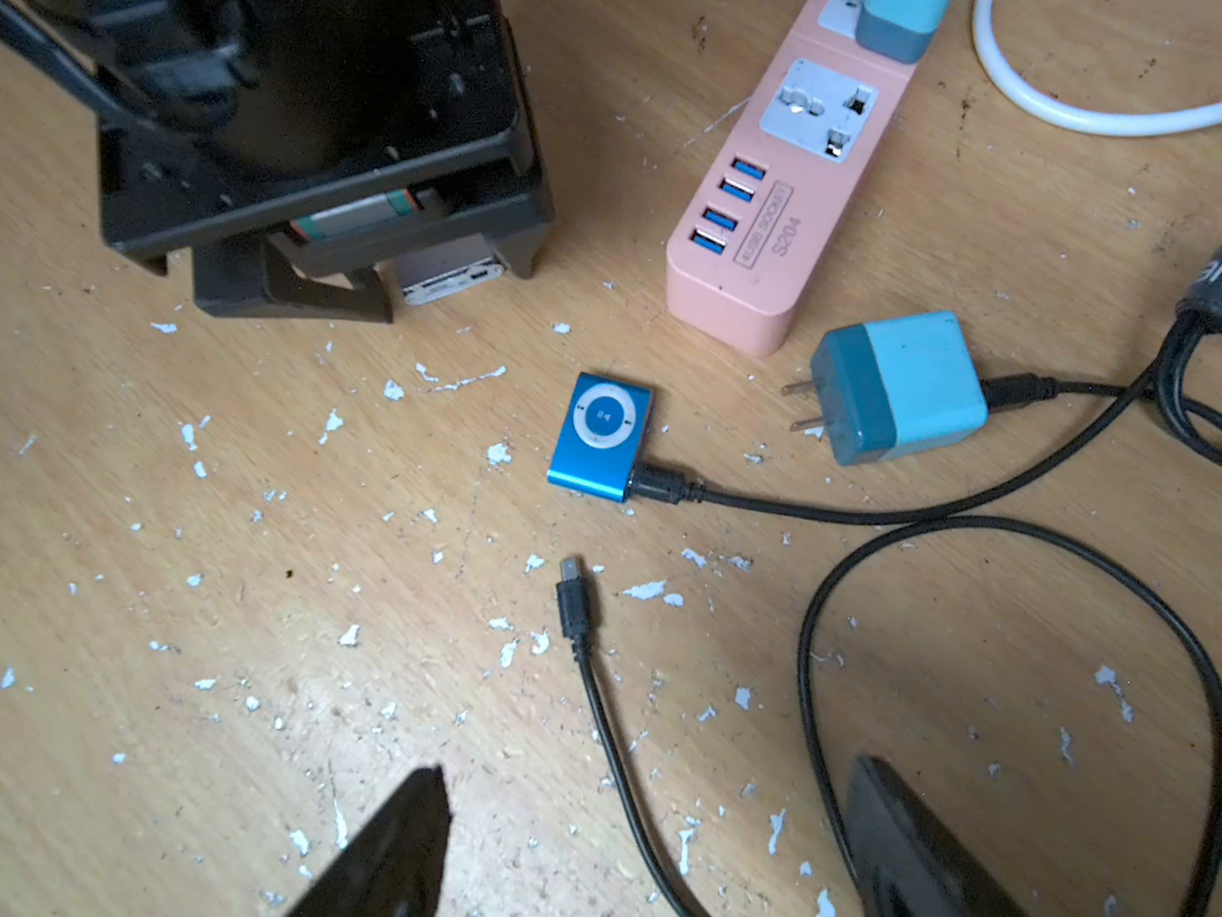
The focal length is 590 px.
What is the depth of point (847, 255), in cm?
23.3
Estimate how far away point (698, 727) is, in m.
0.195
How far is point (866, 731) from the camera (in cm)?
19.1
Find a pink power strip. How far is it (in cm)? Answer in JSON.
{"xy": [753, 231], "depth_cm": 20.5}
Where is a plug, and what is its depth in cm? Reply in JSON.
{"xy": [899, 392], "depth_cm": 19.0}
